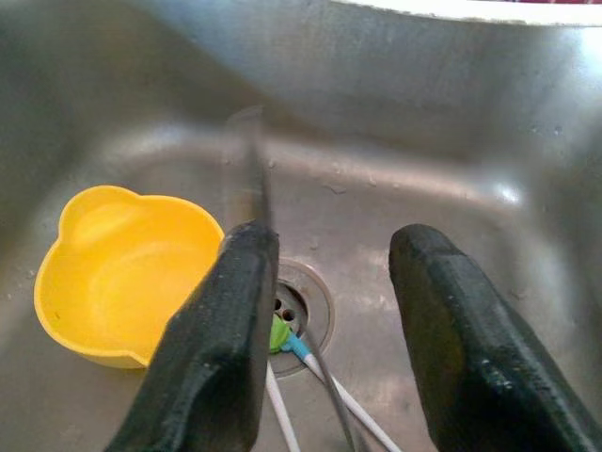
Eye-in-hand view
### Need the closer of the spot at [470, 228] and the yellow bowl at [127, 273] to the camera.
the yellow bowl at [127, 273]

### Need the closer of the spot at [314, 126] and the spot at [542, 98] to the camera.
the spot at [542, 98]

### What's the range from the camera to the spot at [283, 285]? A rough figure will do. Spell it out.
two hundred sixty-nine millimetres

### How far is the spot at [558, 294] from me, looking through this camera? A rough figure will do. Spell it out.
two hundred forty-nine millimetres

### I'd like the distance from the camera to the spot at [298, 285]. A rough figure will do. Spell it out.
two hundred sixty-nine millimetres

### Using depth, how far is the spot at [558, 294] from the yellow bowl at [127, 273]? A rough figure will do. Spell it out.
two hundred eighty-eight millimetres

### distance the spot at [542, 98] and the spot at [298, 285]
A rough figure will do. Spell it out.
one hundred ninety-five millimetres

### depth of the spot at [66, 414]
A rough figure will do. Spell it out.
two hundred twenty-three millimetres

